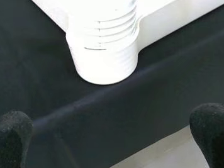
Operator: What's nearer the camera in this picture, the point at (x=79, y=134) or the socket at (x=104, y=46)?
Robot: The socket at (x=104, y=46) is nearer.
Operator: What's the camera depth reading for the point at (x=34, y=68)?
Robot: Depth: 23.8 centimeters.
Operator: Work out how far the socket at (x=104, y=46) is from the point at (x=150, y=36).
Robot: Just about 5.8 centimeters.
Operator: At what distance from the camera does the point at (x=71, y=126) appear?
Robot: Estimated at 21.4 centimeters.
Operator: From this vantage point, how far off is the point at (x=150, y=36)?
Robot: Roughly 22.5 centimeters.
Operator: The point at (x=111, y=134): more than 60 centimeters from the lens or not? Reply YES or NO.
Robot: NO.
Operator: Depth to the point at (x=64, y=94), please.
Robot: Roughly 21.1 centimeters.
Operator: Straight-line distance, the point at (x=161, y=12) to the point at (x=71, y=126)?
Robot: approx 12.1 centimeters
